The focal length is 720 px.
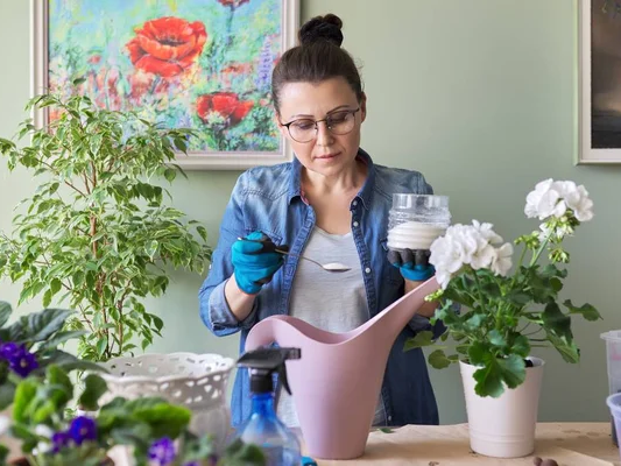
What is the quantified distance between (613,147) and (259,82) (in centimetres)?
98

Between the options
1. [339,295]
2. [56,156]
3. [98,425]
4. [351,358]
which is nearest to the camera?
[98,425]

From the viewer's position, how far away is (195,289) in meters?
2.01

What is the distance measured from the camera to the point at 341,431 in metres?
1.06

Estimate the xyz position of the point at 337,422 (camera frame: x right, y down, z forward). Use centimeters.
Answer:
(4, 28, 106)

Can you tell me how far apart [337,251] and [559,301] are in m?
0.78

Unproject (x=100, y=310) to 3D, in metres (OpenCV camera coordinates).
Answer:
(-0.53, 0.19, 1.81)

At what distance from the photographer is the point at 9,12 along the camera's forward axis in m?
2.01

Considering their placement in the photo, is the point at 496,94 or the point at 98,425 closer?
the point at 98,425

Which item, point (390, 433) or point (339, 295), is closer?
point (390, 433)

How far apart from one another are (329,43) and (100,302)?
853mm

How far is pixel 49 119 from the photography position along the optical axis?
2.00 meters

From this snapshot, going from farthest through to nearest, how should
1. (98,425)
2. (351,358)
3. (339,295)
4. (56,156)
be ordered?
(56,156) > (339,295) > (351,358) > (98,425)

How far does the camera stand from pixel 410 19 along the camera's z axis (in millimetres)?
1965

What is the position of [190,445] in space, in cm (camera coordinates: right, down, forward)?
(-10, 18, 60)

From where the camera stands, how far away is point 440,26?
1.96 m

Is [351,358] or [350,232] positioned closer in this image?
[351,358]

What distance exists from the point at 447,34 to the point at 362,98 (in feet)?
1.77

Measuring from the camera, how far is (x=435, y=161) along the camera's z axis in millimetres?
1982

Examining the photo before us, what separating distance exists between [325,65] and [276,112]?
0.15 metres

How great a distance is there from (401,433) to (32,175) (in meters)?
1.34

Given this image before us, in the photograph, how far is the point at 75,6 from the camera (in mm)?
1980

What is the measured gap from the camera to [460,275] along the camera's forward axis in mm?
1021
